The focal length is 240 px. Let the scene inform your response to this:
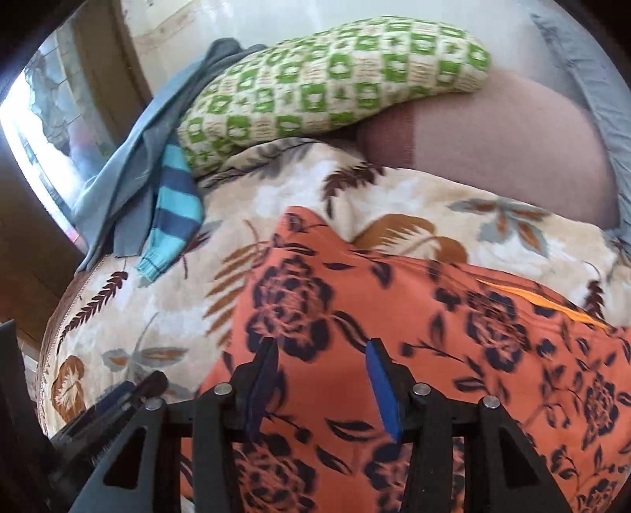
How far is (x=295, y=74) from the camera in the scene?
0.814ft

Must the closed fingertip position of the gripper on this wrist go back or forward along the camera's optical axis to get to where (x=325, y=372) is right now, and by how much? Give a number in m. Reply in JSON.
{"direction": "forward", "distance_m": 0.020}

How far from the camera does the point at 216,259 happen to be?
27.2cm

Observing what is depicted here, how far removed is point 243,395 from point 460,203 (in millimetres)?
328

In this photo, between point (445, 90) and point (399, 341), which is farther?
point (445, 90)

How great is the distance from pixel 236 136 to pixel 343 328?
32.2 centimetres

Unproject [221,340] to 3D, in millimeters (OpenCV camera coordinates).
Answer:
(-95, 60, 214)

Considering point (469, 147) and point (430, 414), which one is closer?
point (430, 414)

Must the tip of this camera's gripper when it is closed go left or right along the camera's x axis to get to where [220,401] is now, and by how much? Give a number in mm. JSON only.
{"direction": "left", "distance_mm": 34}

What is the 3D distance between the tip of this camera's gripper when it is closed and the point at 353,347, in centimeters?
3.8

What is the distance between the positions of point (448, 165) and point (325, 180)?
0.214 metres

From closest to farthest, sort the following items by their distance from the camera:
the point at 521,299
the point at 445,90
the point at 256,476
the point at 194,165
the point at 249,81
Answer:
the point at 256,476 < the point at 521,299 < the point at 445,90 < the point at 249,81 < the point at 194,165

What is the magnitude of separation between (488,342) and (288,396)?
0.153m

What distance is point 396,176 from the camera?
30.3cm

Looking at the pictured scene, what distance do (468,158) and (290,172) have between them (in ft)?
0.936

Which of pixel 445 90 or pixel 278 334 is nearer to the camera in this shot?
pixel 278 334

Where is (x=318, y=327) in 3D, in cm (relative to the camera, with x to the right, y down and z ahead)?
(-0.1, 3.3, 16.1)

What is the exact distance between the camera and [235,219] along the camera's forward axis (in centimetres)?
30.3

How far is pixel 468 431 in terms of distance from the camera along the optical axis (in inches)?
2.43

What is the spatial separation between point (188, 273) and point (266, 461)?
22.9 cm

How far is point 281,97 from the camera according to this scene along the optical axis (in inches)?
10.46

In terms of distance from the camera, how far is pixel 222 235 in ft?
0.948

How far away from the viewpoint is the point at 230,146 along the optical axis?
333 mm

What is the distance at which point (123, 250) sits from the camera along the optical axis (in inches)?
12.73

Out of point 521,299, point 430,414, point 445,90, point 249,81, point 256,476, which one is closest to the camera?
point 430,414

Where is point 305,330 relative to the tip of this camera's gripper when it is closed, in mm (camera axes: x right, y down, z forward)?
(-11, -1, 31)

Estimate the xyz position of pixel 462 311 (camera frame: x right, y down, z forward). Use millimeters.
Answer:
(115, 27, 169)
